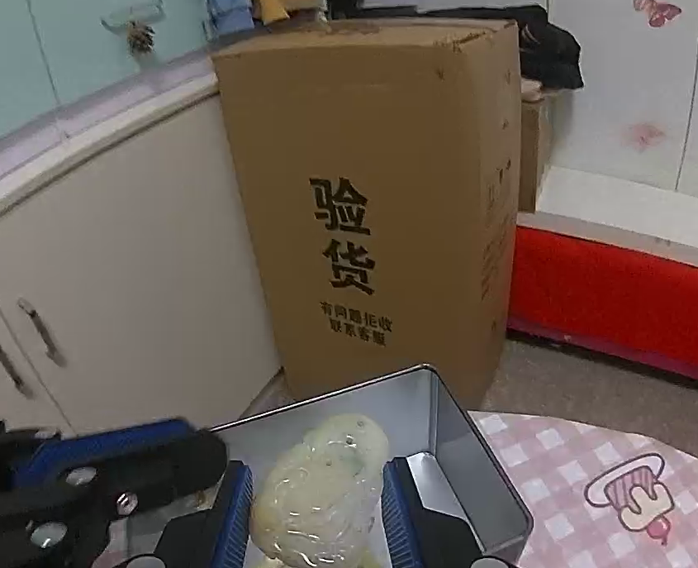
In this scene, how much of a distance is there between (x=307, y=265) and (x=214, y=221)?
19.6cm

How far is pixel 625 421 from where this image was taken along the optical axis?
3.525ft

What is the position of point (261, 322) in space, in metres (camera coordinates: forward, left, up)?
(1.122, 0.194, -0.085)

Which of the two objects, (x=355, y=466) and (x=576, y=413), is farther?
(x=576, y=413)

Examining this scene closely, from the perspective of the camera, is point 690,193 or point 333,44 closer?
point 333,44

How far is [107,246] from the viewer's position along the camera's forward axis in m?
0.723

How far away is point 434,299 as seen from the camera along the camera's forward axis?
0.873m

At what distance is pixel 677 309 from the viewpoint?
995mm

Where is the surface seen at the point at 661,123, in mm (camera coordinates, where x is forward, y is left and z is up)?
(1116, -816, 443)

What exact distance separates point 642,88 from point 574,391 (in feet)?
2.632

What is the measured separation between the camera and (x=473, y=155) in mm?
705

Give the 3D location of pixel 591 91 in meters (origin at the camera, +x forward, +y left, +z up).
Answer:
(1.173, -0.635, 0.520)

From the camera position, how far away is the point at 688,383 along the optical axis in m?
1.125

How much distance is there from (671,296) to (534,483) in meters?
0.981

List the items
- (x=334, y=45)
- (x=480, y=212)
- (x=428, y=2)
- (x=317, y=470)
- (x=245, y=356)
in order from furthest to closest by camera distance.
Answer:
1. (x=428, y=2)
2. (x=245, y=356)
3. (x=480, y=212)
4. (x=334, y=45)
5. (x=317, y=470)

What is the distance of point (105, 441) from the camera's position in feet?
0.437

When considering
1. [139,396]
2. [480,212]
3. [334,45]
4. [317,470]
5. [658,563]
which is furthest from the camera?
[139,396]

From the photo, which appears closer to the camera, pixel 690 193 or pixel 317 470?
pixel 317 470

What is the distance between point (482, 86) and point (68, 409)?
0.785 metres

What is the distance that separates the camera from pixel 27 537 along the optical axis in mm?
72

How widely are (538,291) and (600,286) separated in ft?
0.500

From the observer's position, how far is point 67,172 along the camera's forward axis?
0.636 meters

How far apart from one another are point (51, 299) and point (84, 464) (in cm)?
64.4
